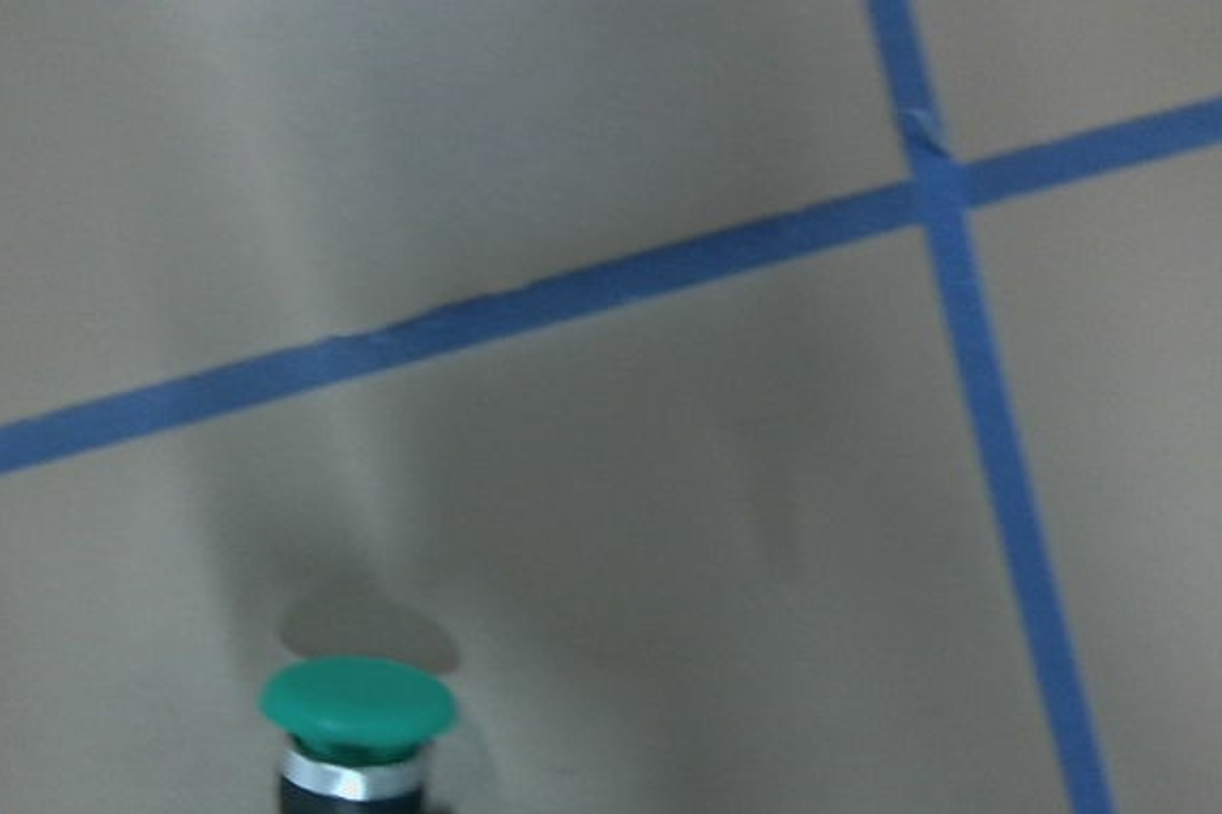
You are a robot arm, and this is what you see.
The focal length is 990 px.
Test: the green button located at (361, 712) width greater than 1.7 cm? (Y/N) Y
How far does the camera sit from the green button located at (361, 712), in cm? 18.5
